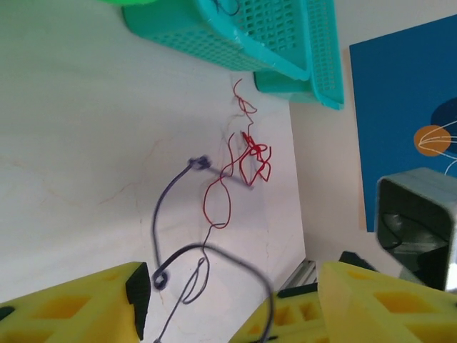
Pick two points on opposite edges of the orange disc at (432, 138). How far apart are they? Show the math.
Actual span ≈ 6.1 cm
Opposite edges: (432, 125), (432, 156)
Span in pixels = 156 - 125 = 31 px
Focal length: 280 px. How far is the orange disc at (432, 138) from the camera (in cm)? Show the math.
Depth = focal length * actual span / span in pixels = 280 * 6.1 / 31 = 55.1 cm
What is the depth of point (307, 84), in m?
0.40
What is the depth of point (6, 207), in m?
0.17
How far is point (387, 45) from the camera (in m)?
0.58
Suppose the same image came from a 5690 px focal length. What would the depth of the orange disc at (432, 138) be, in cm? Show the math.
Depth = focal length * actual span / span in pixels = 5690 * 6.1 / 31 = 1119.6 cm
